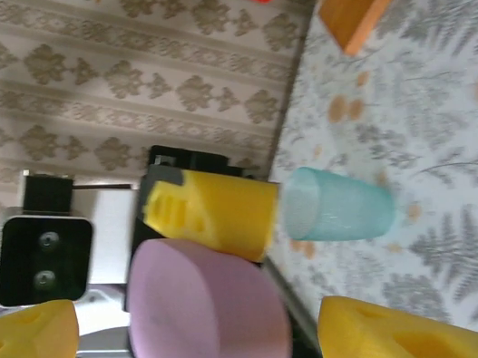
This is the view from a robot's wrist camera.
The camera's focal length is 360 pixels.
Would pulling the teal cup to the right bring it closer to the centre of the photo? No.
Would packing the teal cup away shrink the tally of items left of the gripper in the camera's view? No.
